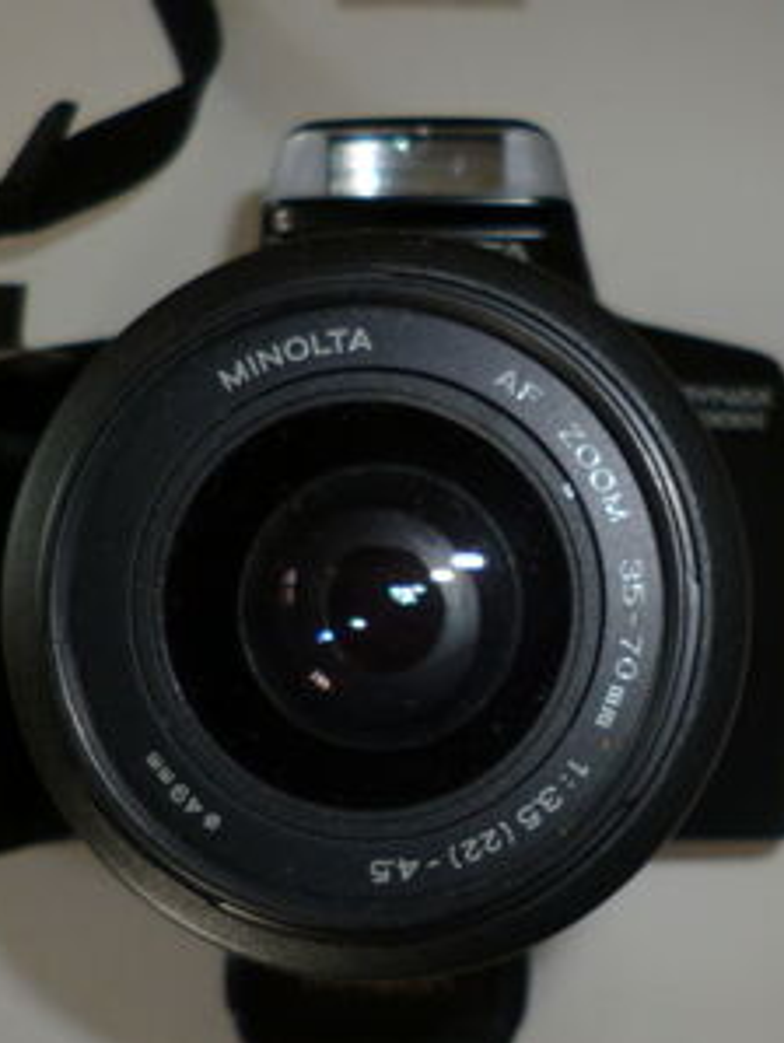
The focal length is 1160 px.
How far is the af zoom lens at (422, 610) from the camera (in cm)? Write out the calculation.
Opposite edges: (2, 610), (749, 610)
Actual span ≈ 7.5 cm
Span in the image = 749 - 2 = 747 px
Distance = focal length · actual span / span in the image = 1160 · 7.5 / 747 = 11.6 cm
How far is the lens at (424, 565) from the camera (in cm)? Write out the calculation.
Opposite edges: (2, 607), (752, 607)
Actual span ≈ 7.5 cm
Span in the image = 752 - 2 = 750 px
Distance = focal length · actual span / span in the image = 1160 · 7.5 / 750 = 11.6 cm
